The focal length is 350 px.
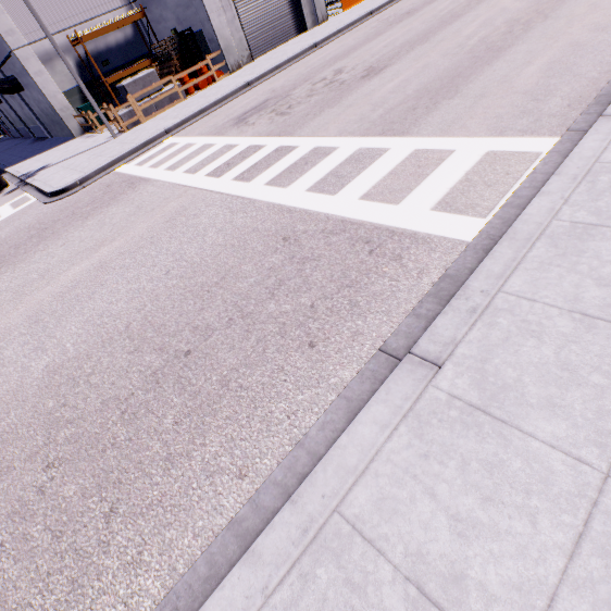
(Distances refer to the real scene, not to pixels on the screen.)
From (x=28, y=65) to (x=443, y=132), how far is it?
83.9ft

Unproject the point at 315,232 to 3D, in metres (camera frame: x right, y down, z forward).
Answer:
(0.17, -1.24, 5.97)

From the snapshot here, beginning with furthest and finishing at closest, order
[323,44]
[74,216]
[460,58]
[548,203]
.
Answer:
[323,44] → [74,216] → [460,58] → [548,203]

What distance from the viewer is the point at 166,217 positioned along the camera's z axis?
8.60 m

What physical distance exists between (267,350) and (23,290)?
7408 millimetres

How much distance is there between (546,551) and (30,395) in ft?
21.1

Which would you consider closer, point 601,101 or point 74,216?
point 601,101

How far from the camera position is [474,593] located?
203 cm

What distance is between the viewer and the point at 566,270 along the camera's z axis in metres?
3.49

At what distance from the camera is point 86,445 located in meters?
4.13

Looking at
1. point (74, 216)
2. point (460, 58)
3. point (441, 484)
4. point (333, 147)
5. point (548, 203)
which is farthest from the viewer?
point (74, 216)

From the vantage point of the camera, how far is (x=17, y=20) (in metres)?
19.9

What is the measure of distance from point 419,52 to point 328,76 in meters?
3.42

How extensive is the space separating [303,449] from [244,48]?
24801 mm

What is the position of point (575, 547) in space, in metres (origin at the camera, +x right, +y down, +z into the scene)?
(1.60, 1.43, 2.04)

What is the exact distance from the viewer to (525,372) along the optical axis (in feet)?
9.46

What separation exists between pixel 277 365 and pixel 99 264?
6.00m

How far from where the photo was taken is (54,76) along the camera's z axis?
21668mm

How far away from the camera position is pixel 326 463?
2.81m

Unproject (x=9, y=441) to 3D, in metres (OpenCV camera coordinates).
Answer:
(-4.01, 1.85, 4.59)

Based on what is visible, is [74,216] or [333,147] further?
[74,216]

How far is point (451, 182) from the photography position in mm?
5760

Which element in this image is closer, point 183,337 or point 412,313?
point 412,313
